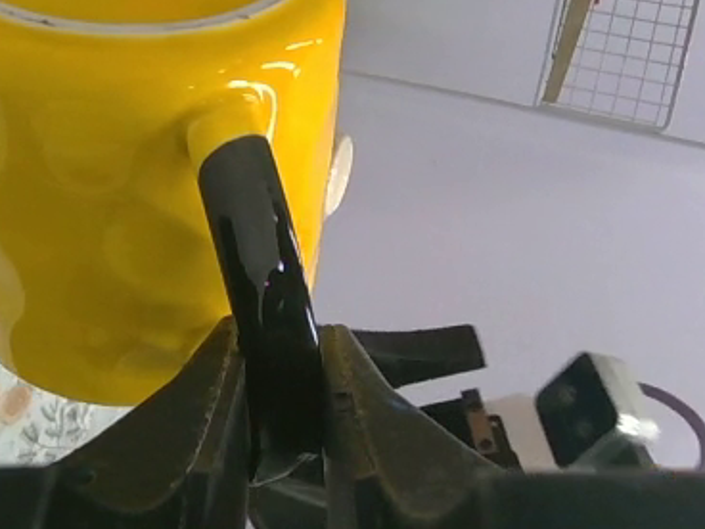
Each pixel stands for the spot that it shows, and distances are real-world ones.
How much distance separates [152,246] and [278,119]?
32mm

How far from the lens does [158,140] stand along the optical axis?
4.62 inches

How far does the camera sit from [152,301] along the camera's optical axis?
14.2 centimetres

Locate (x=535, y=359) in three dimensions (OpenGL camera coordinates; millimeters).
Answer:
(206, -107, -873)

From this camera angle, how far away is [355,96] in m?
0.932

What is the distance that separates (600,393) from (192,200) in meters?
0.253

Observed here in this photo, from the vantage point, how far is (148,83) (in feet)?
0.366

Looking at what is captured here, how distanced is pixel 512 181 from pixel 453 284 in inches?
5.52

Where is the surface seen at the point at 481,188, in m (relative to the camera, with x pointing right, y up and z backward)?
(0.151, 0.090, -0.900)

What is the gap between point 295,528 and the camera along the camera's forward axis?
26.8 cm

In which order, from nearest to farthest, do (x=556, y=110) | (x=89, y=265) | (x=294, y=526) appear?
(x=89, y=265)
(x=294, y=526)
(x=556, y=110)

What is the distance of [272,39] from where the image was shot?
0.119m

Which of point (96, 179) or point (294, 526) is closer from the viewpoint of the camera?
point (96, 179)

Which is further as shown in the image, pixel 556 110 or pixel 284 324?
pixel 556 110

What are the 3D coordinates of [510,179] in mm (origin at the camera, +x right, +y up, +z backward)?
(184, 101, -897)

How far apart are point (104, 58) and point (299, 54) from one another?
3.2cm

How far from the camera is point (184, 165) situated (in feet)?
0.400

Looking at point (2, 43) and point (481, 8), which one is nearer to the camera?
point (2, 43)

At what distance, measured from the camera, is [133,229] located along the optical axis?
0.129 metres

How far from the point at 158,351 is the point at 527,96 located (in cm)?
82.2

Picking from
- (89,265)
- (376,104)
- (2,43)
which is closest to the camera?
(2,43)

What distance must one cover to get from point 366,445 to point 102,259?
0.235 feet

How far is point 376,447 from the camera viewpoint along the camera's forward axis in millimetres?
83
